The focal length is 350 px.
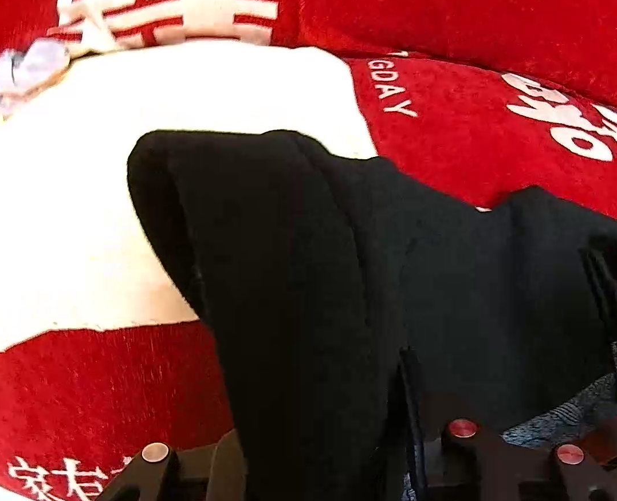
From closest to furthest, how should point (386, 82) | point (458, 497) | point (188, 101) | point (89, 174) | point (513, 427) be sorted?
point (458, 497)
point (513, 427)
point (89, 174)
point (188, 101)
point (386, 82)

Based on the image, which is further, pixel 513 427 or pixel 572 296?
pixel 572 296

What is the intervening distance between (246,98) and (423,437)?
14.41 inches

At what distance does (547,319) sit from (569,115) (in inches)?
15.24

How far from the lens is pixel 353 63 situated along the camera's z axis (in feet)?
1.43

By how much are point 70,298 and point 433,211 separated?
29.3cm

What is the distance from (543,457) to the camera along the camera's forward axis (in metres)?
0.06

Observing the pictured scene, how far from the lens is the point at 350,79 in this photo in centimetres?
40.3

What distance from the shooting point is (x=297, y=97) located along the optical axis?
36.7cm

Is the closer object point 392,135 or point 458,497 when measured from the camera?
point 458,497

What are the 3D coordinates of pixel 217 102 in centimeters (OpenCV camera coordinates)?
(-10.1, -15.6, 34.7)

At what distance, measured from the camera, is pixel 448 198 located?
10.49 inches

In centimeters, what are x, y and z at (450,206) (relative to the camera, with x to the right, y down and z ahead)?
(11.0, -3.5, 26.2)

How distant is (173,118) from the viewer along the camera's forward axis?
1.078ft

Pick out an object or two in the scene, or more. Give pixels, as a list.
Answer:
- cream towel [130,221]

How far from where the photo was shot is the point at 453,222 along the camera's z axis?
25.4 cm

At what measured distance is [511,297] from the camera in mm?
228

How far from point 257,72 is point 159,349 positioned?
0.32 meters
